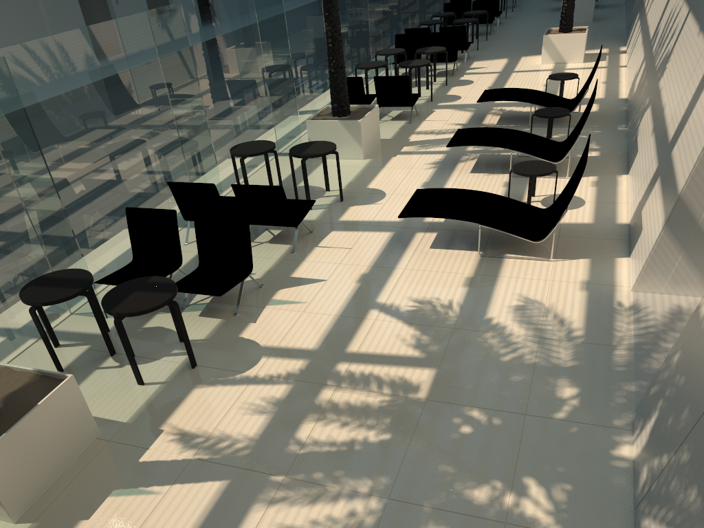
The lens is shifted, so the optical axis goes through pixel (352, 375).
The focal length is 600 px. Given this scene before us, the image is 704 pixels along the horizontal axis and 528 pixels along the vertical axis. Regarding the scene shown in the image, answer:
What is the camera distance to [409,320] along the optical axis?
6.14 meters

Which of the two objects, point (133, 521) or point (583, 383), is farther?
point (583, 383)

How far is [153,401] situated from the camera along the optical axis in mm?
5447

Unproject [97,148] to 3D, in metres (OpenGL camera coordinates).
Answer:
(-2.94, 2.63, -6.94)

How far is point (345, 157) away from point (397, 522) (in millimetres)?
7960

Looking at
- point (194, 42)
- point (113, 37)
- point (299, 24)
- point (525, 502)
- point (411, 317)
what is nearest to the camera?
point (525, 502)

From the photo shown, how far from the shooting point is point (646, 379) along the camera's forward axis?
5.07m

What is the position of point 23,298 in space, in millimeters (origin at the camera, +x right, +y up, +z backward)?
(-3078, 720, -5621)

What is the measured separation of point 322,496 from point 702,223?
14.2 feet

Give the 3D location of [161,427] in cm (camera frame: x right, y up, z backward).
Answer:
(-163, -45, -514)

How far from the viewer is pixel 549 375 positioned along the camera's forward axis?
5227mm

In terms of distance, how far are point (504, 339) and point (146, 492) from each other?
347cm

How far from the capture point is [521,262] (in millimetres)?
6908

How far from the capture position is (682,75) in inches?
281

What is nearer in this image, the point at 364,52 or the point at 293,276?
the point at 293,276

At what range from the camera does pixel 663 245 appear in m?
5.81

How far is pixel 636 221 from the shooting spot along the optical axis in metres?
7.07

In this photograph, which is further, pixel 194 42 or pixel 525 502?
pixel 194 42

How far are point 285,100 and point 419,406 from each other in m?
7.54

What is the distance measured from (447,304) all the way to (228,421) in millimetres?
2637

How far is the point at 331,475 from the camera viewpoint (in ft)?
14.8

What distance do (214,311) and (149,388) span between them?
1382 millimetres

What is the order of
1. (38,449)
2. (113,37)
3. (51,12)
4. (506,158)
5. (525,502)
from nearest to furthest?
1. (525,502)
2. (38,449)
3. (113,37)
4. (506,158)
5. (51,12)
